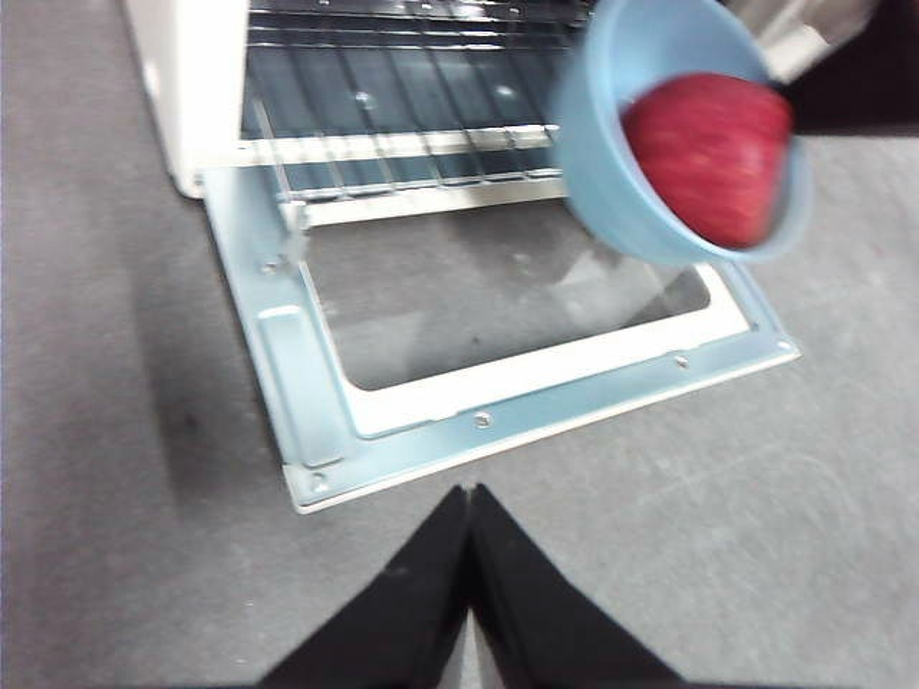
<question>Could you work out how far sideways the hand needs to shift to line up with the apple? Use centimetres.</question>
<answer>To line the gripper up with the apple, it needs to move 9.5 centimeters right.</answer>
<question>Robot, is the blue bowl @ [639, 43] under 36 centimeters from your finger tips?</question>
<answer>yes</answer>
<question>As viewed from the wrist camera, by how much is the apple above or below the gripper's line? Use centimetres.</question>
<answer>In the eye-in-hand camera, the up/down gap between the gripper's aim and the apple is 5.8 centimeters up.</answer>
<question>Tell me the along-axis distance from the gripper's tips to the apple. Use centimetres.</question>
<answer>Ignoring sideways offset, the apple is ahead of the fingertips along the gripper's pointing direction by 17.4 centimeters.</answer>
